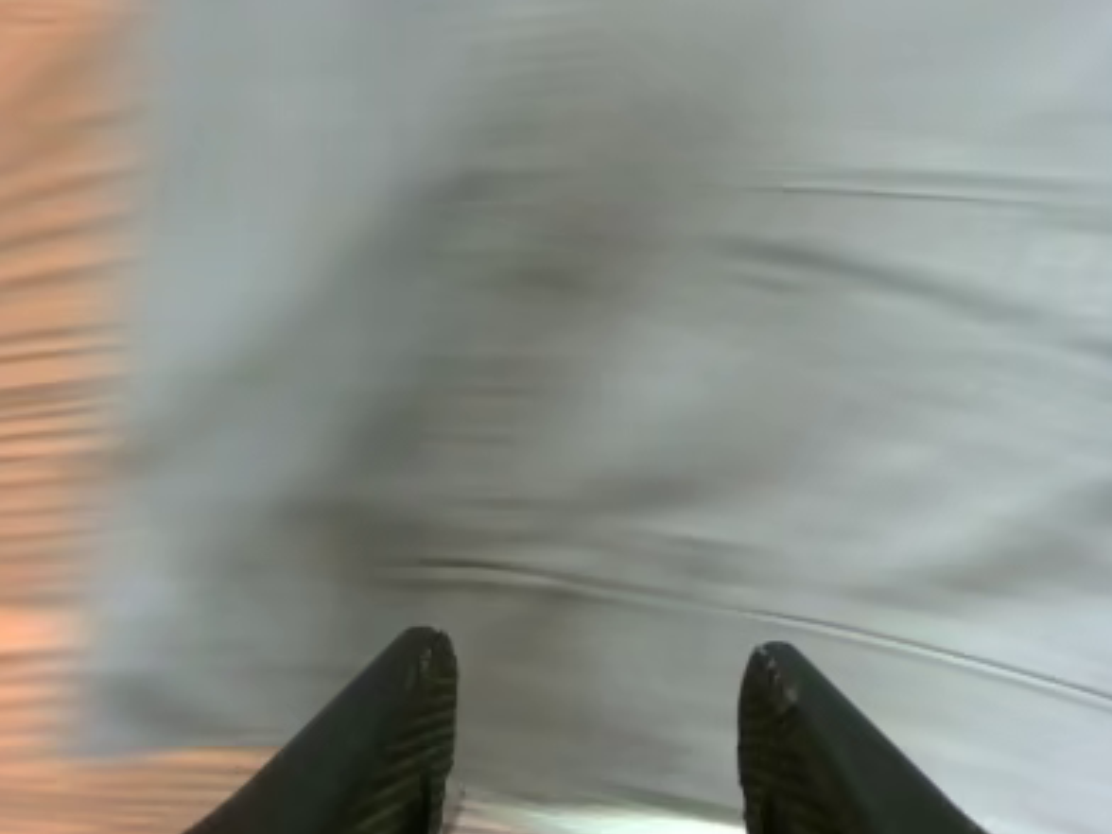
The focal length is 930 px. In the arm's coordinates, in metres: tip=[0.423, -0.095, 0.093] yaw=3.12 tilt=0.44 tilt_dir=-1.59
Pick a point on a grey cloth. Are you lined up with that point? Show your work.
Grey cloth: at (832, 265)
Spot straight below the gripper: (599, 508)
Error right in the picture ~ 0.047 m
Error up in the picture ~ 0.051 m
Picture right, in the arm's axes = (cos(yaw), sin(yaw)) = (cos(3.12), sin(3.12)) = (-1.000, 0.022)
Picture up, in the arm's axes = (-sin(yaw), cos(yaw)) = (-0.022, -1.000)
Move = error right * picture right + error up * picture up = 0.047 * (-1.000, 0.022) + 0.051 * (-0.022, -1.000) = (-0.048, -0.050) m
New position = tip + move = (0.423, -0.095) + (-0.048, -0.050) = (0.375, -0.145) m
Distance to move = sqrt((-0.048)**2 + (-0.050)**2) = 0.069 m
Lined up (within 0.02 m)? 0.069 >= 0.02, so no
